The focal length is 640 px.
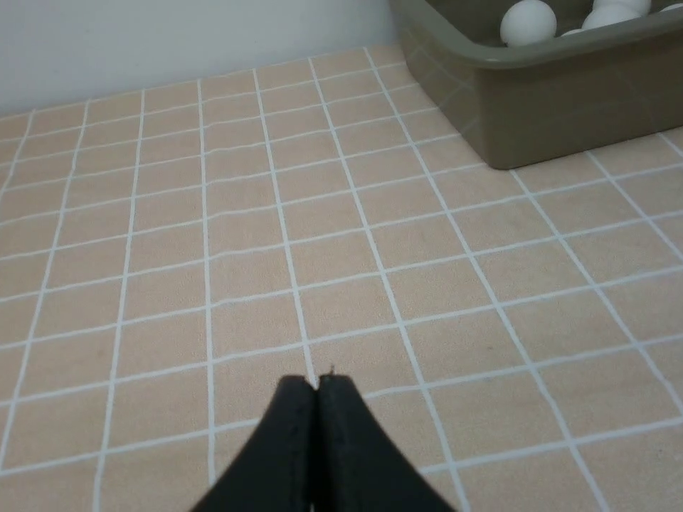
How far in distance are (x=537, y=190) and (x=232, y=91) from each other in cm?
26.8

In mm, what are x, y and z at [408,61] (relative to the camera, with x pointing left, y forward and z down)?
(-51, 505, -151)

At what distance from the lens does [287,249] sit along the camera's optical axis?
0.369m

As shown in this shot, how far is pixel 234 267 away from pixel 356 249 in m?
0.070

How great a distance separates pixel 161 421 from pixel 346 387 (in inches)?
7.97

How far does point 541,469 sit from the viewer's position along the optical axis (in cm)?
25.3

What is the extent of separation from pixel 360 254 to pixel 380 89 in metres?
0.194

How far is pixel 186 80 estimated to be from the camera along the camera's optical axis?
0.553 m

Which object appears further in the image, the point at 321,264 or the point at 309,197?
the point at 309,197

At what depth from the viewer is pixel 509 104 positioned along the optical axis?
0.358 m

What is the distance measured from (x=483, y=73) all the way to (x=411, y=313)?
13.0 centimetres

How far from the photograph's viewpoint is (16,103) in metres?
0.549

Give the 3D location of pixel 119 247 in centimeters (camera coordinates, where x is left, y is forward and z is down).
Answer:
(13.5, 38.6, -0.5)

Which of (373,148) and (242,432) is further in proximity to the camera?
(373,148)

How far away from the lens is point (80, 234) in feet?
1.313

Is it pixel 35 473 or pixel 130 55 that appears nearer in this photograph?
pixel 35 473

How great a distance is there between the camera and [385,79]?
51.5cm

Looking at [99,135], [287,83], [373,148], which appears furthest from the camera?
[287,83]

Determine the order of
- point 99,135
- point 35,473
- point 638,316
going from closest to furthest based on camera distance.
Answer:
point 35,473
point 638,316
point 99,135

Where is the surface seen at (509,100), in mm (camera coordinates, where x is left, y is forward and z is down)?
(-90, 356, -84)

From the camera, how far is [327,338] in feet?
1.029

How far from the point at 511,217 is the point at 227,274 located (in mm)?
163

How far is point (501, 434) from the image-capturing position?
0.871 feet
